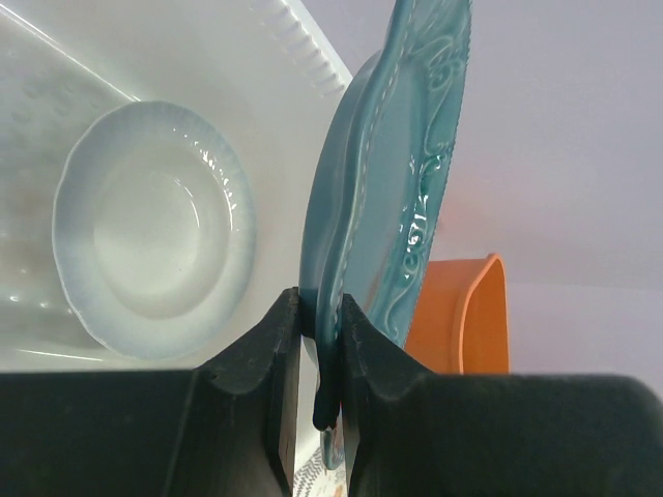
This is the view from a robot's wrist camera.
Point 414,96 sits 206 millimeters from the camera.
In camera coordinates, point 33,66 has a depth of 259 millimeters.
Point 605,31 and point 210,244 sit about 337 millimeters from each other.
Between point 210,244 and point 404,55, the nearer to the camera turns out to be point 404,55.
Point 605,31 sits 282 millimeters from the camera.
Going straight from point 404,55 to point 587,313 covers 825 millimeters.
